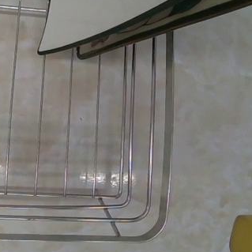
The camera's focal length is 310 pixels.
- How do pixel (x=189, y=65) and pixel (x=19, y=93) compare, which is closer to the camera? Tell me briefly.
- Going with pixel (x=19, y=93).
- What's the as-the-crow-flies distance from pixel (x=74, y=55) to pixel (x=75, y=137)? Tell me briefly.
- Just about 9.4 centimetres.
- Pixel (x=74, y=55): less than 81 centimetres from camera? (yes/no)
- Yes.
- Say the depth of pixel (x=241, y=242). Tell me briefly.
- Estimated at 9.7 centimetres.
- Depth of pixel (x=247, y=99) from the viewer? Answer in a sentence.
- I'd say 40.4 centimetres.
- How far is pixel (x=241, y=242) from pixel (x=19, y=93)? Tell me briefly.
- About 28.6 centimetres.
